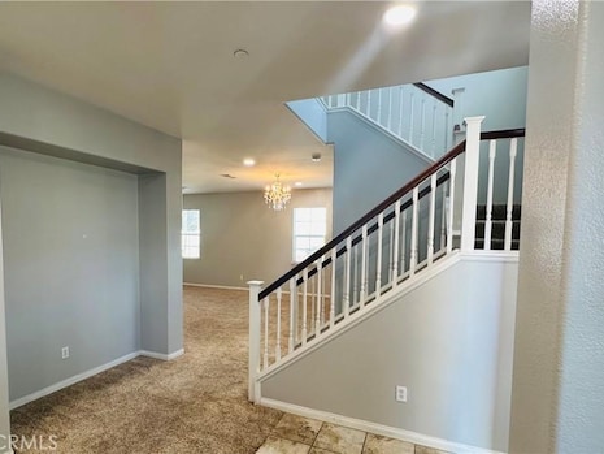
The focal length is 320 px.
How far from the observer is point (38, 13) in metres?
1.47

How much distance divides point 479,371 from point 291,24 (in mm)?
2372

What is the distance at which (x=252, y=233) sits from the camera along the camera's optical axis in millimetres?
7909

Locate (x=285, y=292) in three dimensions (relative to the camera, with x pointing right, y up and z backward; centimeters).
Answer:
(-40, -140, -687)

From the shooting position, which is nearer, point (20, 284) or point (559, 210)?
point (559, 210)

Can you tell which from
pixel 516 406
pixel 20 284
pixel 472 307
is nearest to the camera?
pixel 516 406

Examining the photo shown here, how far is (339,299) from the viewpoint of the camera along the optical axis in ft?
14.6

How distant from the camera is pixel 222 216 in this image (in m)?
8.17

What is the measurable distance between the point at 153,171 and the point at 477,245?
3128 millimetres

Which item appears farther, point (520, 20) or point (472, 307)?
point (472, 307)

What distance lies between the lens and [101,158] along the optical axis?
9.12 ft

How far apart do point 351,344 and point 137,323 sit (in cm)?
266

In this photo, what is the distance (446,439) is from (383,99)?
137 inches

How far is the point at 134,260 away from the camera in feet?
11.8

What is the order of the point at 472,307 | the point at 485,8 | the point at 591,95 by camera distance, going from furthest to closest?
1. the point at 472,307
2. the point at 485,8
3. the point at 591,95

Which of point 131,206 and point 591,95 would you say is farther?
point 131,206

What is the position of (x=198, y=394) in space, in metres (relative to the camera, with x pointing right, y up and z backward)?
(-0.95, -1.51, -2.82)

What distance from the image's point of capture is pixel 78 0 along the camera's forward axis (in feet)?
4.57

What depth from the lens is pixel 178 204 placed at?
3.60m

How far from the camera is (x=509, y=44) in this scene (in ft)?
6.25

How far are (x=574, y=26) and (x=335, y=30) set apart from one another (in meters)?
1.22

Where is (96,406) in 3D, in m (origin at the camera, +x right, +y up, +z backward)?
(-1.74, -1.51, -2.57)

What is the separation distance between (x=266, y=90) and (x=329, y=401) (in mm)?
2432
